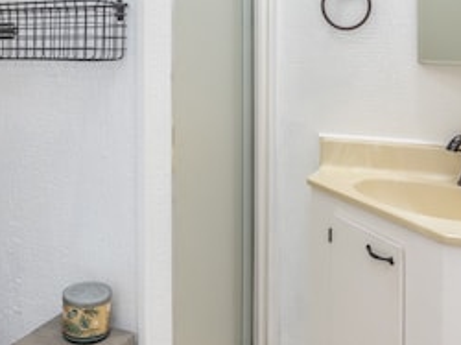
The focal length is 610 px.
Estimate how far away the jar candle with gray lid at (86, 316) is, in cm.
119.3
